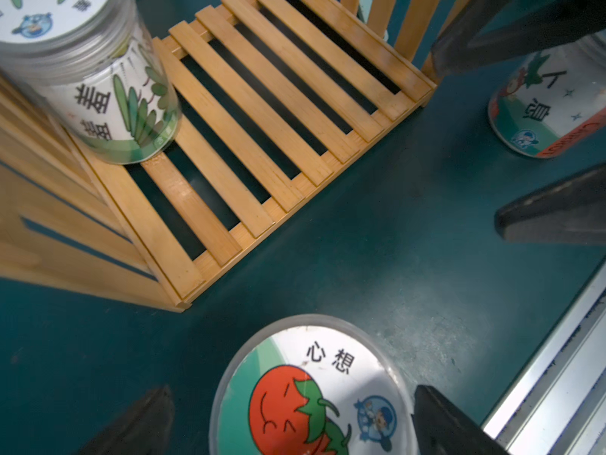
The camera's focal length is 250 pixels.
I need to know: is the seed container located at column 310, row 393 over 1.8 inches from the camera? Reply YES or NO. YES
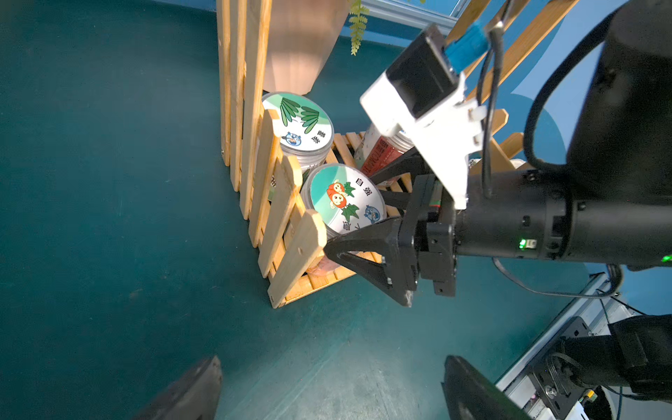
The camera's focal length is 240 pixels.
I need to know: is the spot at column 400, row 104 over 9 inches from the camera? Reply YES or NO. NO
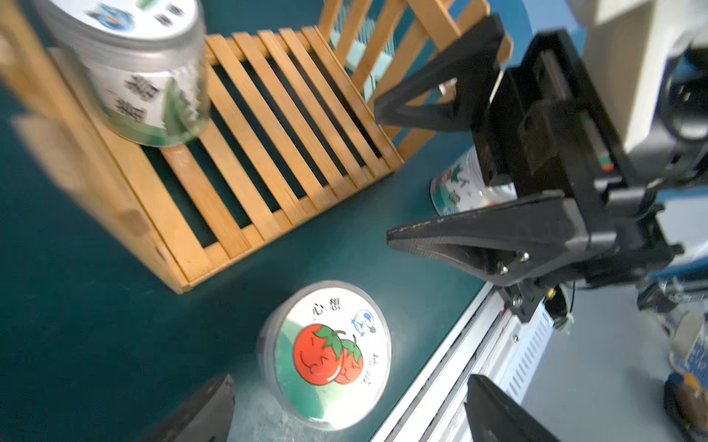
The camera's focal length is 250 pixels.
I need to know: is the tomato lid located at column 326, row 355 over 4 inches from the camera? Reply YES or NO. YES
